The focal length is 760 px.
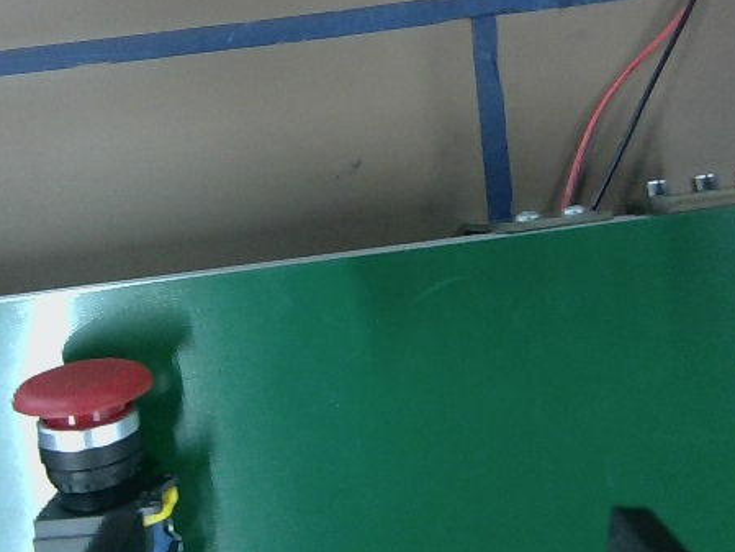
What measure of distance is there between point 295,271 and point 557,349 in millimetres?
85

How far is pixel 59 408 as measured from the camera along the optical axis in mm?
215

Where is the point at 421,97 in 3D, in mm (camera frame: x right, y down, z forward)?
(21, -71, 303)

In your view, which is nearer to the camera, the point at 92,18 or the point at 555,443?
the point at 555,443

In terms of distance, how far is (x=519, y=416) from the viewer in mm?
243

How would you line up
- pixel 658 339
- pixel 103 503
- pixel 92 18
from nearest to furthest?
1. pixel 103 503
2. pixel 658 339
3. pixel 92 18

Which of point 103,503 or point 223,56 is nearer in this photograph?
point 103,503

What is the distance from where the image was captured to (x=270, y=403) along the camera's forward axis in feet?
0.793

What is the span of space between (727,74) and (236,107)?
0.193 meters

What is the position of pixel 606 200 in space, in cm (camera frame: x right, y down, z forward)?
(9.4, -3.0, 30.7)

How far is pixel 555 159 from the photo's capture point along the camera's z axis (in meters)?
0.306

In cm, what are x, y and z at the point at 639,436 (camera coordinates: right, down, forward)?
(8.4, 5.0, 24.4)

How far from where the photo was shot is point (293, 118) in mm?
302

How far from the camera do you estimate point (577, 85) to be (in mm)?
304

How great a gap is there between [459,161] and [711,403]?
0.412ft

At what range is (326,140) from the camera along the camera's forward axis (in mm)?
303

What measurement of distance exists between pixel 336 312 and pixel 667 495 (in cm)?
11.7

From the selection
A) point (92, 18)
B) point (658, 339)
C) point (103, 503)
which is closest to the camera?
point (103, 503)

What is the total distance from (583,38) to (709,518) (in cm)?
17.9

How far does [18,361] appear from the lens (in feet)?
0.781

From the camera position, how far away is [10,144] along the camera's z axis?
0.985ft

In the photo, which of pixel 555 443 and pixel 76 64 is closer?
pixel 555 443

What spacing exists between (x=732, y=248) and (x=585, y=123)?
3.46 inches
